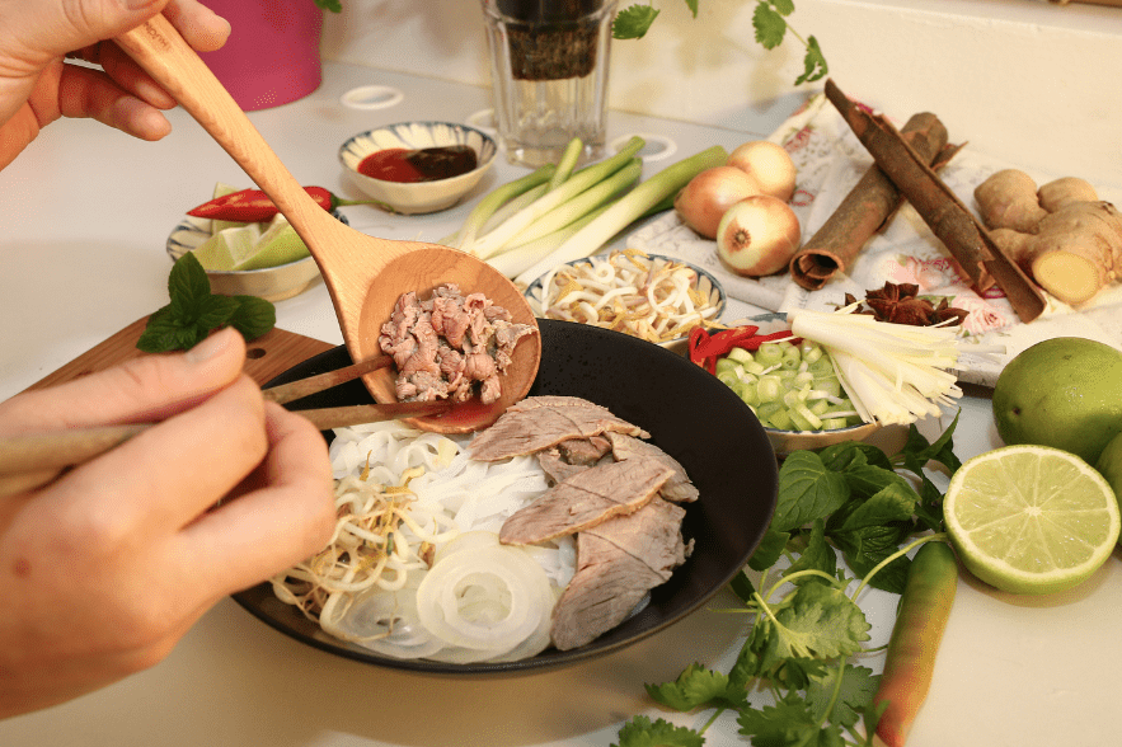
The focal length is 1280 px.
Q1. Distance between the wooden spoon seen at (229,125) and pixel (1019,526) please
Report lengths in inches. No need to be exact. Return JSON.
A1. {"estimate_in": 12}

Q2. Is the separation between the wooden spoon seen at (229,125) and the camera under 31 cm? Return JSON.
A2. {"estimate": false}

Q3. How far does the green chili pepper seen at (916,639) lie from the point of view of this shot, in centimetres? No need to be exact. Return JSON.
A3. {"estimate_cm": 41}

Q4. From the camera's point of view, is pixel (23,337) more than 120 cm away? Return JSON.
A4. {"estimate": false}

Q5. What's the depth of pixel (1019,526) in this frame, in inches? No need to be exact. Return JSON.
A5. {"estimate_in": 17}

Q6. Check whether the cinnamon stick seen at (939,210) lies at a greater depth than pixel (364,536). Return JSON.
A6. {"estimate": true}

